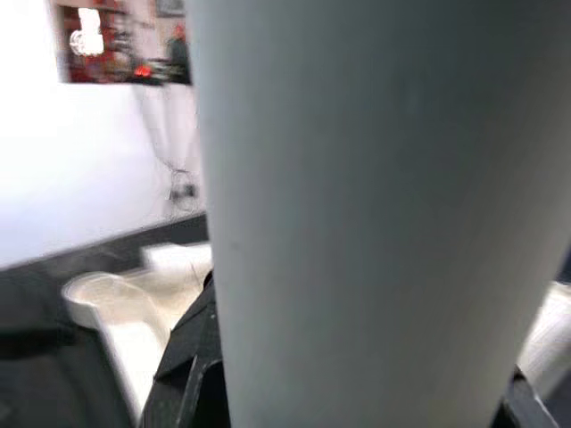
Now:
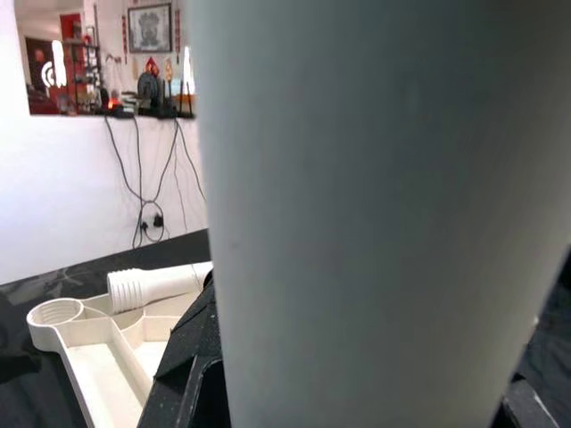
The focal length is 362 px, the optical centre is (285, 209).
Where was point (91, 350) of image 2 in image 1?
[130, 328]
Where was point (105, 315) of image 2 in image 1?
[142, 292]
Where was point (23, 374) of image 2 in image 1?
[66, 349]
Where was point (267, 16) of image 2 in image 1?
out of view
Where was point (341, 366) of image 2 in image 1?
out of view
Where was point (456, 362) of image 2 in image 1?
out of view
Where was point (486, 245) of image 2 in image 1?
out of view
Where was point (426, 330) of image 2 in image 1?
out of view
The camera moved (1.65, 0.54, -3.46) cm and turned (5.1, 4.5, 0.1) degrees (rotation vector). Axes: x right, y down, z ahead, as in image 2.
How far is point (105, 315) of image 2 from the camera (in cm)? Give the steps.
In image 1: (142, 292)
Lens distortion: small
Corrected for the turn = (142, 292) rotated by (-5.1, -4.5, -0.1) degrees = (104, 331)
Disparity in y = 331 − 315 = 16 px
Pixels from centre = 331 − 209 = 122 px
Depth = (focal length × move down − pixels from centre × move ahead) / disparity = (362 × 0.54 − 122 × (-3.46)) / 16 = (195.48 − (-422.12)) / 16 = 617.6 / 16 = 38.6 cm
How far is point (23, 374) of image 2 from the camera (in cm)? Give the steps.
In image 1: (66, 349)
Lens distortion: small
Corrected for the turn = (66, 349) rotated by (-5.1, -4.5, -0.1) degrees = (15, 397)
Disparity in y = 397 − 374 = 23 px
Pixels from centre = 397 − 209 = 188 px
Depth = (focal length × move down − pixels from centre × move ahead) / disparity = (362 × 0.54 − 188 × (-3.46)) / 23 = (195.48 − (-650.48)) / 23 = 845.96 / 23 = 36.8 cm
